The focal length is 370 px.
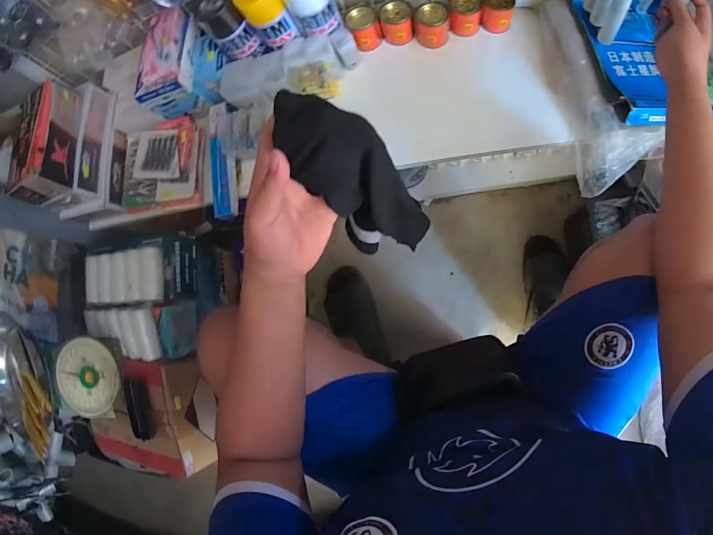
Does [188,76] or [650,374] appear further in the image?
[188,76]

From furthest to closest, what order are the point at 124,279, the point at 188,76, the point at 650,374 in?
the point at 124,279 > the point at 188,76 > the point at 650,374

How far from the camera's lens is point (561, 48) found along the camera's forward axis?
18.69 inches

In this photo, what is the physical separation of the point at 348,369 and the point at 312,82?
1.419 ft

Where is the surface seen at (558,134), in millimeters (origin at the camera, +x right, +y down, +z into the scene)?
(315, -204, 492)

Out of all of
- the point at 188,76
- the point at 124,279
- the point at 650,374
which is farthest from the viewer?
the point at 124,279

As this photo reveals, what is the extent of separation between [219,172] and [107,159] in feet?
0.893

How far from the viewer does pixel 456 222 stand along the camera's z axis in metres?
0.881

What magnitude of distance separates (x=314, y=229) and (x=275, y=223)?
0.165ft

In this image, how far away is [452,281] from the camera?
0.892m

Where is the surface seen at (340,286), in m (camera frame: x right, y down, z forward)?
(-0.039, 0.048, 0.926)

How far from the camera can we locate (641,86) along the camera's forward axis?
1.337 ft

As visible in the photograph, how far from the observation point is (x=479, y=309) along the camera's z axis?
2.848 ft

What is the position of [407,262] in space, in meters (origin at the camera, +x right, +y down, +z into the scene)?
(0.129, -0.012, 0.945)

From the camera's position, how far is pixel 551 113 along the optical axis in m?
0.493

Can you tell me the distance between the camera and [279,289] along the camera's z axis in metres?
0.338

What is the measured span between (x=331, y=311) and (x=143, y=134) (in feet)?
1.887

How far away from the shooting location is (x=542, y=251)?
30.95 inches

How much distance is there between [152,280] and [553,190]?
869 millimetres

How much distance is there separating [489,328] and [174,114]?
832mm

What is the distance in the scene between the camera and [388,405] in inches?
18.73
